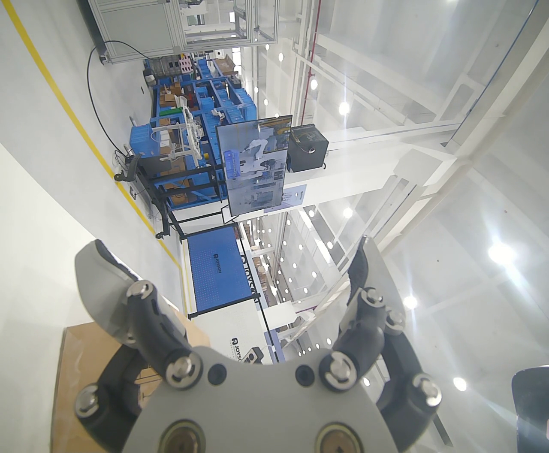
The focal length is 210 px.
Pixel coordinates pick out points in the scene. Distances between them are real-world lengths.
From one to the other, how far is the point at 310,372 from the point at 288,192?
3660 millimetres

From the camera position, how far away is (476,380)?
11.853 feet

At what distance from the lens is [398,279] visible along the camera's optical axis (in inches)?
204.32

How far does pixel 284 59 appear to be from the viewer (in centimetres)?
533.3

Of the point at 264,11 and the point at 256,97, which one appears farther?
the point at 256,97

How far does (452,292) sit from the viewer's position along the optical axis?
408.8 cm

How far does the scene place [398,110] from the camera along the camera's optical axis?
4146 millimetres

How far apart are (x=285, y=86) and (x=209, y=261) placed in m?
5.190

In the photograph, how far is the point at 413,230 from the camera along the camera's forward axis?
15.550 feet

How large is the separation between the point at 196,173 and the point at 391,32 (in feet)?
15.374

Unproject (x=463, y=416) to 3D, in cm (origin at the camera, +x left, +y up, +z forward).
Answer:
(-427.7, -395.5, 375.1)

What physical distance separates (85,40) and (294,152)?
2.762 m

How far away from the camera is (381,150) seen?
375.9 centimetres

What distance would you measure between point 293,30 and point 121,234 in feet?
19.923

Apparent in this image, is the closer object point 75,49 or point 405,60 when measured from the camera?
point 75,49

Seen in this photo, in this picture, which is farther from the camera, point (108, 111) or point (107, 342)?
point (108, 111)

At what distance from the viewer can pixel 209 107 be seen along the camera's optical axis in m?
3.784

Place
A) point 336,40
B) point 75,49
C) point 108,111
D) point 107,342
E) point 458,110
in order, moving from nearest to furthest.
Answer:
1. point 107,342
2. point 75,49
3. point 108,111
4. point 458,110
5. point 336,40

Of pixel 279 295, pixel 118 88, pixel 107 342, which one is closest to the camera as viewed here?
pixel 107 342

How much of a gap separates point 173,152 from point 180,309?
2.124 m

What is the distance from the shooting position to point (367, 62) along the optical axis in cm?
407.8

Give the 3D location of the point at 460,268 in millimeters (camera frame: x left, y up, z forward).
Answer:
(-4036, -785, 3955)

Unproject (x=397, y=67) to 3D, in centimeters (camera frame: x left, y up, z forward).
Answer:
(-267.3, 323.3, 382.4)
